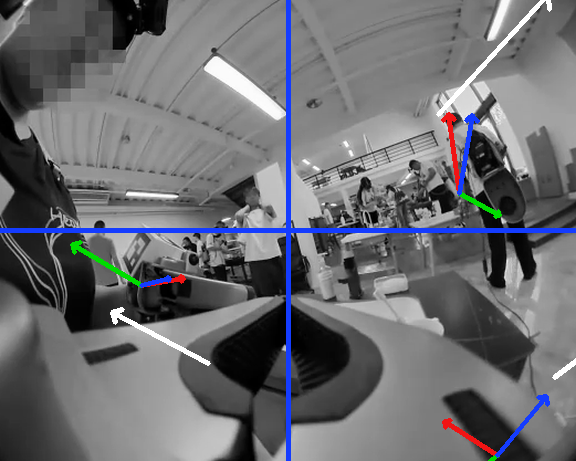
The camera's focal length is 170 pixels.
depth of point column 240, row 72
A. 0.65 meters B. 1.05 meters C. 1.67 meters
B. 1.05 meters

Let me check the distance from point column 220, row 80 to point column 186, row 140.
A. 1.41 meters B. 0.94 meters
A. 1.41 meters

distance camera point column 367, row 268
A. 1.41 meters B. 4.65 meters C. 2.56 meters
C. 2.56 meters

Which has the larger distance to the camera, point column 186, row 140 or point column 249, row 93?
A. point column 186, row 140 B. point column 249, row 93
A. point column 186, row 140

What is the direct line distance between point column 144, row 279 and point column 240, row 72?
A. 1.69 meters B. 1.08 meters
A. 1.69 meters

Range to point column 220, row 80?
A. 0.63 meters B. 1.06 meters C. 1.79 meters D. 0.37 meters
B. 1.06 meters

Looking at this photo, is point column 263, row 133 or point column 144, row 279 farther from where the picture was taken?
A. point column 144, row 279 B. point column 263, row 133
B. point column 263, row 133

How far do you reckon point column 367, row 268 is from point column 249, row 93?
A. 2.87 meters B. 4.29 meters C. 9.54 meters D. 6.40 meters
A. 2.87 meters

